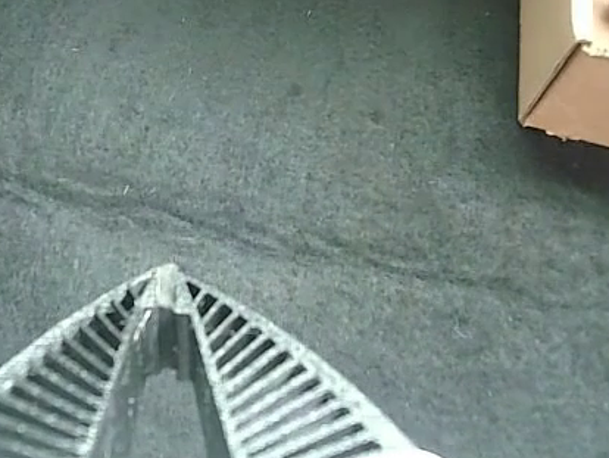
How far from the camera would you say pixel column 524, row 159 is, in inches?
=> 8.8 in
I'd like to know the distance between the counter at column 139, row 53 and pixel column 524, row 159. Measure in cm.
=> 13.2 cm
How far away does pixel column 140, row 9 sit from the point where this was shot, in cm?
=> 22.4 cm
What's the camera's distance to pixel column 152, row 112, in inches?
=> 8.1 in
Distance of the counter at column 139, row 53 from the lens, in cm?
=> 21.5 cm
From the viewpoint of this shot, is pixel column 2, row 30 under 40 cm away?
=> yes
